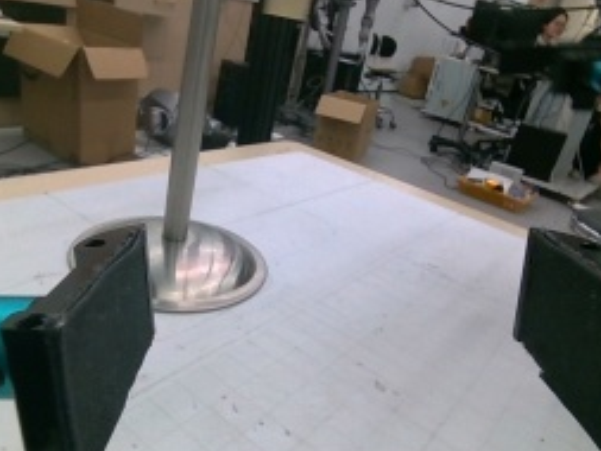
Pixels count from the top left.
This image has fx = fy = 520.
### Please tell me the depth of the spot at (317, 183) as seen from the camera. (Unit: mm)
About 642 mm.

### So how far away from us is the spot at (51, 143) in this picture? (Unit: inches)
About 90.4 in.

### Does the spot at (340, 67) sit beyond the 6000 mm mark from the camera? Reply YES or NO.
NO.

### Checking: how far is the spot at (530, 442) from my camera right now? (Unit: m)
About 0.292 m.

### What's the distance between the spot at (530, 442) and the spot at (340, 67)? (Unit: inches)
About 147.2 in.

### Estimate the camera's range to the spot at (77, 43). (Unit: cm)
About 210.1 cm.

